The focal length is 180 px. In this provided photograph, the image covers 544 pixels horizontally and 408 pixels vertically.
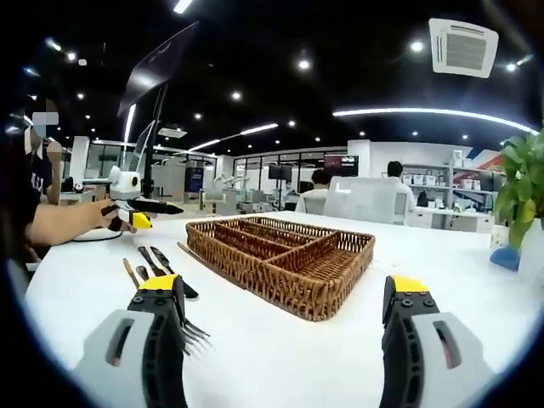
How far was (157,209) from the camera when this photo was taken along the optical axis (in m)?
0.37

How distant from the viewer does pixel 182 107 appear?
336.2 centimetres

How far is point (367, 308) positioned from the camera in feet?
0.62

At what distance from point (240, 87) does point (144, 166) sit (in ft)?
9.57

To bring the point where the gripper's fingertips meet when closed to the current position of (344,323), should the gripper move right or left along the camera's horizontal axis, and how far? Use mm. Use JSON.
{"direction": "right", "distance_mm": 63}

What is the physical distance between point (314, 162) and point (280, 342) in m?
5.58

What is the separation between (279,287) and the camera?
0.19 m

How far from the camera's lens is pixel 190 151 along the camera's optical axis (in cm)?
520.4

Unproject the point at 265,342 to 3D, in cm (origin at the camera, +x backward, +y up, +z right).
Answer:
(-13.3, -14.2, -1.6)

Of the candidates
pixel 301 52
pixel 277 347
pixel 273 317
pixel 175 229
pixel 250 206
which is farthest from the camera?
pixel 250 206

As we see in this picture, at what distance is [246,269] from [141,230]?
1.375ft

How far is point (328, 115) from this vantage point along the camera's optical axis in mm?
3703

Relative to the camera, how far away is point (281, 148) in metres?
5.52

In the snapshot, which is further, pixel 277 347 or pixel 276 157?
pixel 276 157

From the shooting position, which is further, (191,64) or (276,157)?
(276,157)

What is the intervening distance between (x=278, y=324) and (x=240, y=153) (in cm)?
577.9

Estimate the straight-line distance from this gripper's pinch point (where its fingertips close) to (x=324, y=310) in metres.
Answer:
0.09

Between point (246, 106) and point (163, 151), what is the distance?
10.964 ft

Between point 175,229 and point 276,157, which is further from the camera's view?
point 276,157

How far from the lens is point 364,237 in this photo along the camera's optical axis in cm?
36.5

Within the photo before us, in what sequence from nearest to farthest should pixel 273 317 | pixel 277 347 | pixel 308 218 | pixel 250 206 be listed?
pixel 277 347 < pixel 273 317 < pixel 308 218 < pixel 250 206

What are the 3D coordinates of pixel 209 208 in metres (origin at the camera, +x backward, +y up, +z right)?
(-4.371, -0.275, -1.863)

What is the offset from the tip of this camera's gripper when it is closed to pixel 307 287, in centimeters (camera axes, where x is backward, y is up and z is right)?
(-4.0, -3.8, 1.6)

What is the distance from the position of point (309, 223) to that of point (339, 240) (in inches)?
15.78

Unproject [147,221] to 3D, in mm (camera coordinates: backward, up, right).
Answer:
(-259, -43, -246)

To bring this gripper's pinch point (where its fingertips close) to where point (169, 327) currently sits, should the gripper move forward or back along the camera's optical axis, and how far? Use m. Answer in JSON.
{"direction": "back", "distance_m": 0.077}

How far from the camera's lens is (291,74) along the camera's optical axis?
8.037 ft
